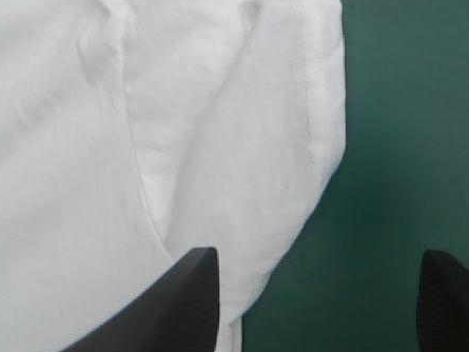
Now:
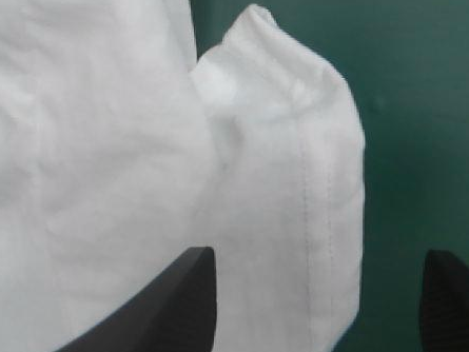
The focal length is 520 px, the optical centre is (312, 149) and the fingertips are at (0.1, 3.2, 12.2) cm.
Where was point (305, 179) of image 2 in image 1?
[303, 34]
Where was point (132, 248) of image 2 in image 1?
[185, 103]
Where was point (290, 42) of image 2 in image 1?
out of view
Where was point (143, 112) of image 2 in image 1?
out of view
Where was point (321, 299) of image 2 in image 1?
[318, 127]
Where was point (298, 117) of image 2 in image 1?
out of view
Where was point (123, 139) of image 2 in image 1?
[183, 16]
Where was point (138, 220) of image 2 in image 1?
[190, 80]
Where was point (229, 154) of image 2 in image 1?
[251, 25]
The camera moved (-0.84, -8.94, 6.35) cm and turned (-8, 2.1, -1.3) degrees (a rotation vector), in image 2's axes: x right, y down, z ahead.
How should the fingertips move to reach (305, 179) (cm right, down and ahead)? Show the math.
Match in image 1: (303, 34)
Lens distortion: small
Corrected for the turn = (303, 34) rotated by (8, -2.1, 1.3) degrees = (287, -46)
Shift in y = -46 - 179 = -225 px
Pixels from centre = -46 - 149 = -195 px
Depth = (focal length * move down - pixels from centre * move ahead) / shift = (520 * (-8.94) - (-195) * 6.35) / (-225) = (-4648.8 - (-1238.25)) / (-225) = -3410.55 / (-225) = 15.2 cm
Right of the camera = (x - centre x) * depth / focal length = (305 - 312) * 15.2 / 520 = -0.2 cm
Down from the camera = (y - centre y) * depth / focal length = (179 - 149) * 15.2 / 520 = 0.9 cm
From the fingertips = (right, down, depth) - fingertips = (-0.2, 0.9, 15.2) - (0.1, 3.2, 12.2) = (-0.3, -2.3, 3.0) cm
Between the fingers? no
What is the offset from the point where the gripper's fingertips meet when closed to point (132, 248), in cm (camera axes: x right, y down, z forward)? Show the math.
Match in image 1: (185, 103)
Lens distortion: small
Corrected for the turn = (185, 103) rotated by (8, -2.1, 1.3) degrees = (163, 24)
Shift in y = 24 - 248 = -224 px
Pixels from centre = 24 - 149 = -125 px
Depth = (focal length * move down - pixels from centre * move ahead) / shift = (520 * (-8.94) - (-125) * 6.35) / (-224) = (-4648.8 - (-793.75)) / (-224) = -3855.05 / (-224) = 17.2 cm
Right of the camera = (x - centre x) * depth / focal length = (132 - 312) * 17.2 / 520 = -6.0 cm
Down from the camera = (y - centre y) * depth / focal length = (248 - 149) * 17.2 / 520 = 3.3 cm
From the fingertips = (right, down, depth) - fingertips = (-6.0, 3.3, 17.2) - (0.1, 3.2, 12.2) = (-6.1, 0.1, 5.0) cm
Between the fingers? no
